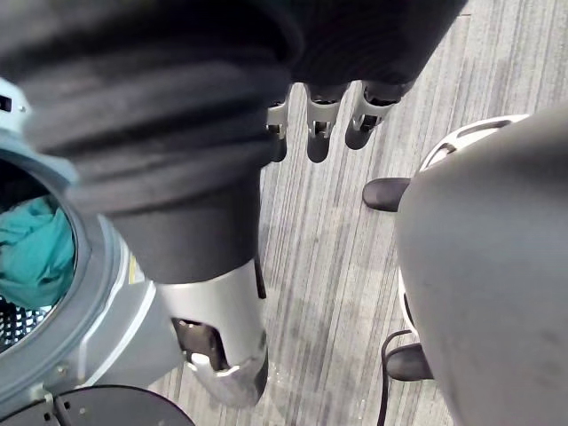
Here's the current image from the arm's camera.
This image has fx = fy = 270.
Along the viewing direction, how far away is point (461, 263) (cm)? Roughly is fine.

Roughly 12 cm.

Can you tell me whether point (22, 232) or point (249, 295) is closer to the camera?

It's point (249, 295).

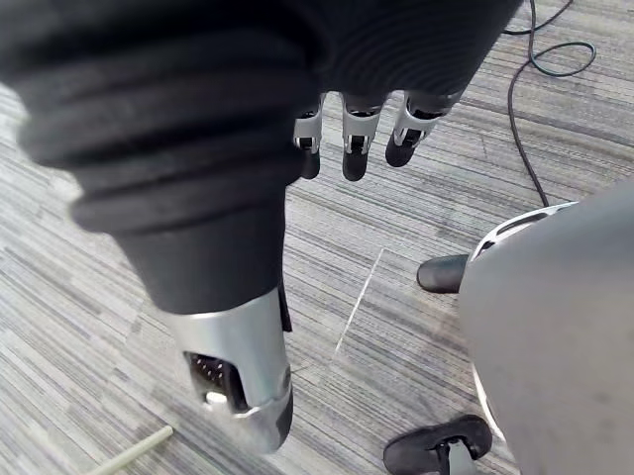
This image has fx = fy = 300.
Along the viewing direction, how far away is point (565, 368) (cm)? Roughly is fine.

Roughly 12 cm.

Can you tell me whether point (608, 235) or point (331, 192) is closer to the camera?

It's point (608, 235).

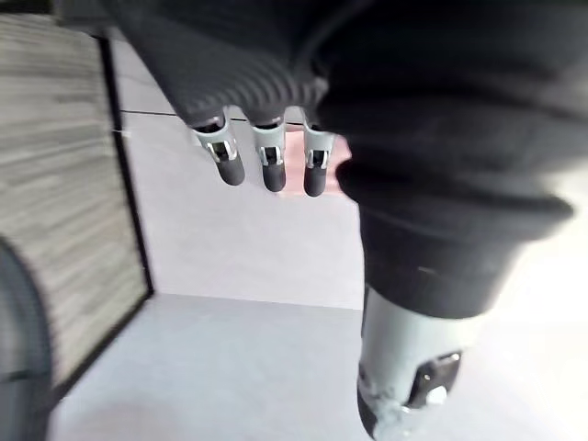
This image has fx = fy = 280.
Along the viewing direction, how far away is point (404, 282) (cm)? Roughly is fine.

Roughly 8 cm.

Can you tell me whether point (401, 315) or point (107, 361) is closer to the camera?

It's point (401, 315).

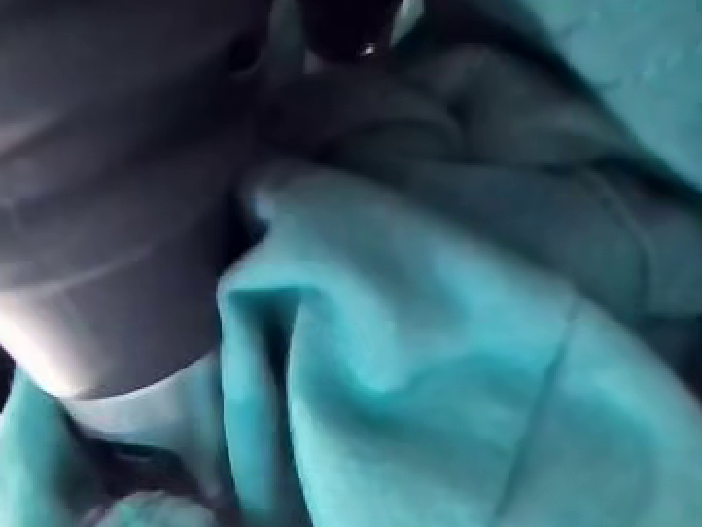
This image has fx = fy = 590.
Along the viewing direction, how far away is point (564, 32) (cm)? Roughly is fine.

Roughly 6 cm.

